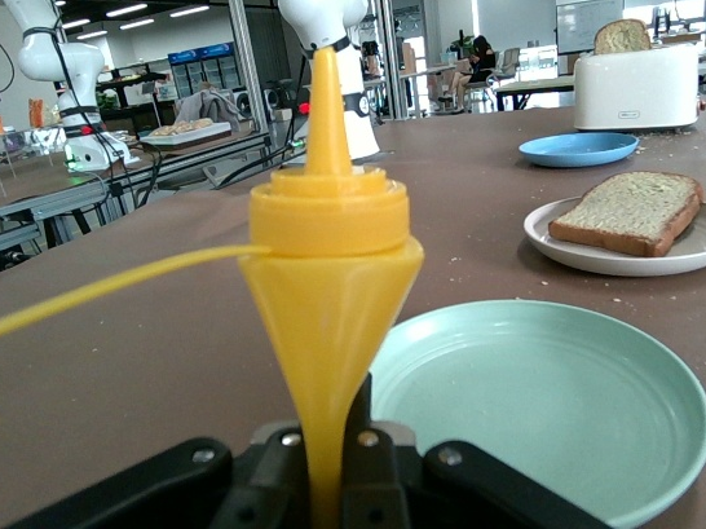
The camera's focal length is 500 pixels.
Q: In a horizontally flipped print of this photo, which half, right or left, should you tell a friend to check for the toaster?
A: left
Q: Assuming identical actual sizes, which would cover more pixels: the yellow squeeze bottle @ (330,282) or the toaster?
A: the yellow squeeze bottle
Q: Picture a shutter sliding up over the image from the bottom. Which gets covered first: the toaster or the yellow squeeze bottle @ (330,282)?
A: the yellow squeeze bottle
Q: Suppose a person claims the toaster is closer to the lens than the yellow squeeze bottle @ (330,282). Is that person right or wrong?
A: wrong
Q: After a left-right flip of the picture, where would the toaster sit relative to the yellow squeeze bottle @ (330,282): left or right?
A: left
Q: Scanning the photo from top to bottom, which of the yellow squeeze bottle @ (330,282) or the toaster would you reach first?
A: the toaster
